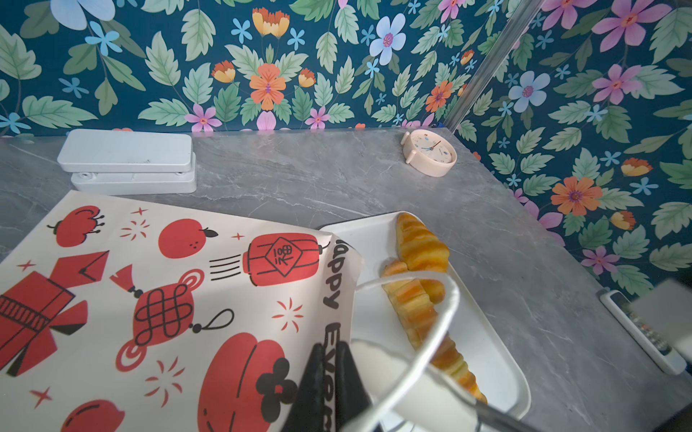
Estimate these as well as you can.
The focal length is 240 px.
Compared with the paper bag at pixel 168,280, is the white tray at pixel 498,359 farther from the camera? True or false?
True
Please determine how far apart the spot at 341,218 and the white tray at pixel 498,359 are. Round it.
30 centimeters
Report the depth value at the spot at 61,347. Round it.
14 centimeters
